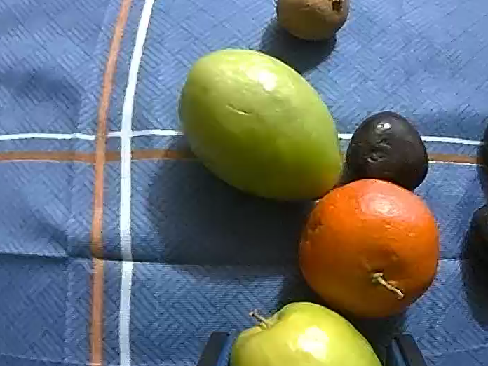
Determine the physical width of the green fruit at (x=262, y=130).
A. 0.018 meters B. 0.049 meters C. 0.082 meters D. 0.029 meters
B.
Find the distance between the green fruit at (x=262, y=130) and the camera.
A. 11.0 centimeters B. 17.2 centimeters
A.
